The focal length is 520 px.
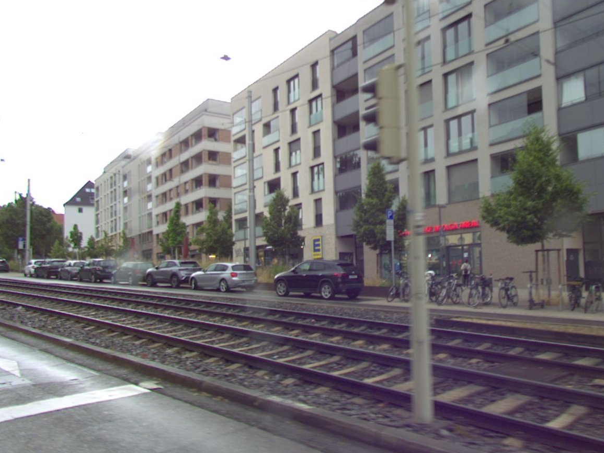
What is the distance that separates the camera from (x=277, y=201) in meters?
35.6

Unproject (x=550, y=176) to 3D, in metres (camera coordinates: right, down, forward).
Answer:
(9.12, -1.81, 18.57)

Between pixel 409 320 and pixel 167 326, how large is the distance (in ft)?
17.3

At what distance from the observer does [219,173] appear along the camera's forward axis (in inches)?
2647

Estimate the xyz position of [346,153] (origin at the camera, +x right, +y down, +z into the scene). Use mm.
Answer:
(3783, -5898, 43525)

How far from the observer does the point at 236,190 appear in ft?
194

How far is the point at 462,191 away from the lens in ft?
102

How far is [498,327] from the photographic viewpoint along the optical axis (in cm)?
972

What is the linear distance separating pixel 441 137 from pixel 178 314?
23974mm

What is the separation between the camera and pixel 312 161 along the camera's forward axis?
45.2 meters

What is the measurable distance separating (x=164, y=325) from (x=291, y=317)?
277cm

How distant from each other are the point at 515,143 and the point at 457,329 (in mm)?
10074

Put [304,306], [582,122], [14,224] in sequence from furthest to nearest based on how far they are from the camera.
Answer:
1. [14,224]
2. [582,122]
3. [304,306]

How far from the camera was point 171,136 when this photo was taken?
75.1 meters

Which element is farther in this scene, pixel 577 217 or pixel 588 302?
pixel 577 217

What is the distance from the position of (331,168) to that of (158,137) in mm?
44834

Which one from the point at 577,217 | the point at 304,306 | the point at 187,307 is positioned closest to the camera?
the point at 304,306

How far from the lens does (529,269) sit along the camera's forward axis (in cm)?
2673

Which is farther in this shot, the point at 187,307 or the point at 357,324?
the point at 187,307

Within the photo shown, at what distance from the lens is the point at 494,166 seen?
96.9 ft

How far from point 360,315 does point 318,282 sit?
29.5 ft

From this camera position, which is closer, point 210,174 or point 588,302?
point 588,302

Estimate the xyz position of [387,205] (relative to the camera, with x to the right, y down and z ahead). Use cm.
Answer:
(364, -85, 2199)
